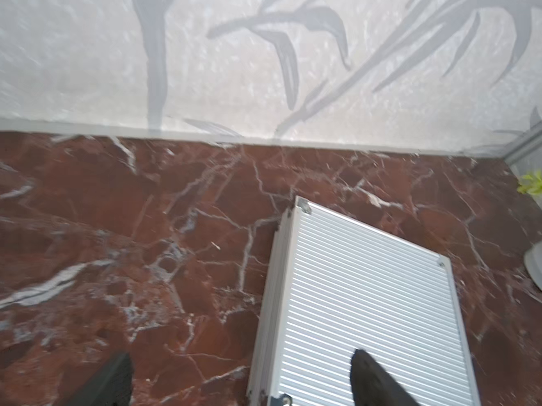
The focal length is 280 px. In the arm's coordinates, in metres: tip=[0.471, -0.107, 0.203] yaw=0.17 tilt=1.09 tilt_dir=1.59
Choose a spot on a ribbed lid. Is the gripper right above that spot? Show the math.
Ribbed lid: pixel (367, 297)
Where the gripper would land: (176, 394)
Offset right in the image ≈ 0.171 m
Offset up in the image ≈ 0.076 m
Image right, in the arm's axes = (cos(yaw), sin(yaw)) = (cos(0.17), sin(0.17)) = (0.986, 0.169)
Image up, in the arm's axes = (-sin(yaw), cos(yaw)) = (-0.169, 0.986)
Move = offset right × image right + offset up × image up = 0.171 × (0.986, 0.169) + 0.076 × (-0.169, 0.986) = (0.156, 0.104) m
Target = tip + move = (0.471, -0.107) + (0.156, 0.104) = (0.627, -0.003) m
Length of the move = √(0.156² + 0.104²) = 0.187 m
Lined up (within 0.02 m)? 0.187 ≥ 0.02, so no
